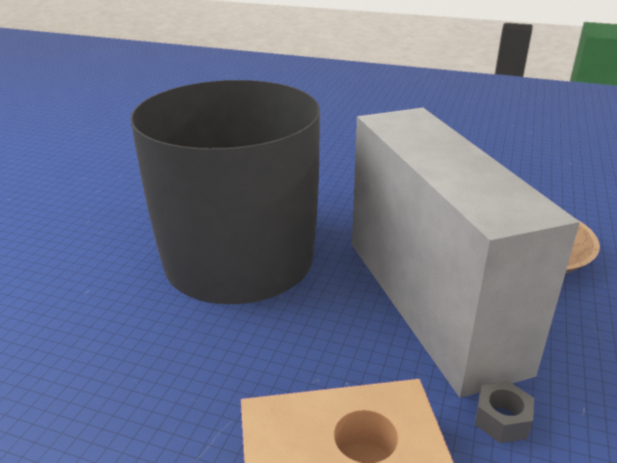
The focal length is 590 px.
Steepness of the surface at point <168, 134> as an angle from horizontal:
89°
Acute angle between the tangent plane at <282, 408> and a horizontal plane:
0°
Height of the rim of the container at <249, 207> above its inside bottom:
107 millimeters
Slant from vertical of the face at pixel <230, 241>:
2°
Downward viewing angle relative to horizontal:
33°
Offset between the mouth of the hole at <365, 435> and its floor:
23 millimeters
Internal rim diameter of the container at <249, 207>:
113 millimeters
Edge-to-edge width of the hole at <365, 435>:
28 millimeters
